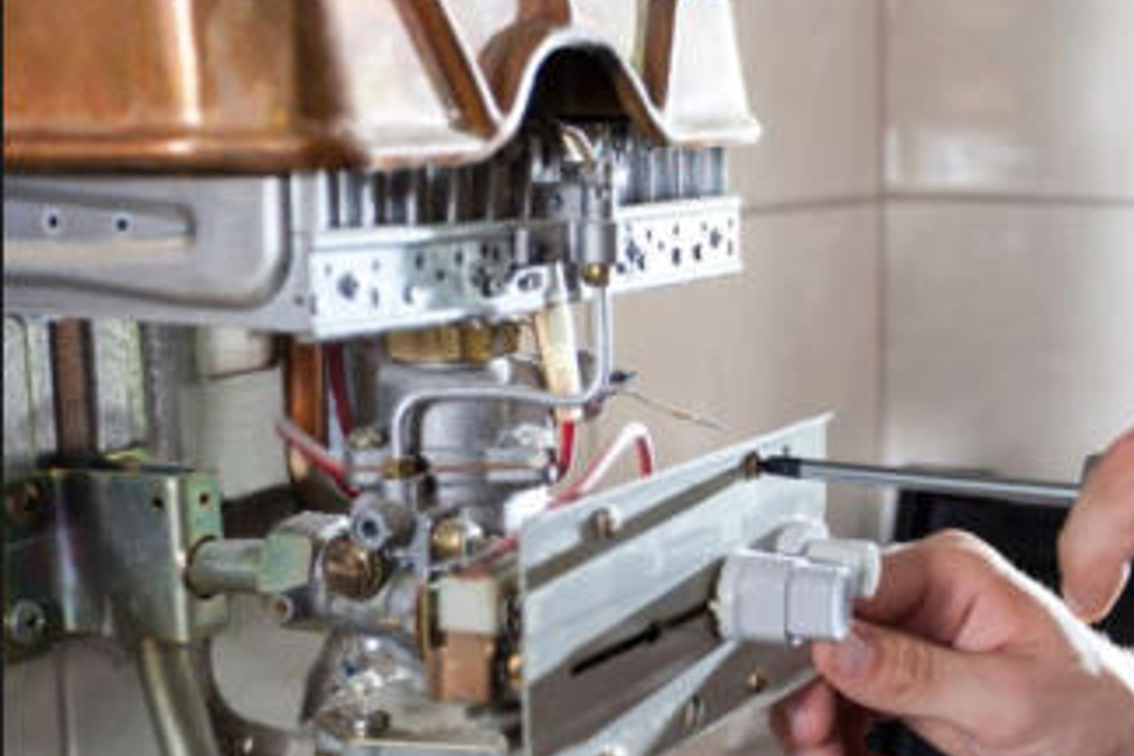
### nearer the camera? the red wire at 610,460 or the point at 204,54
point at 204,54

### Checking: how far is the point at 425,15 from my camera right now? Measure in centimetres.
90.0

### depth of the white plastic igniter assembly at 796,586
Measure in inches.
38.7

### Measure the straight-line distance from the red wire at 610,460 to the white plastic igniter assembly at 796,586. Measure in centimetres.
12.0

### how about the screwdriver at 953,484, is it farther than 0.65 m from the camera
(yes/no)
Yes

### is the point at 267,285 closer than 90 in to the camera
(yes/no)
Yes

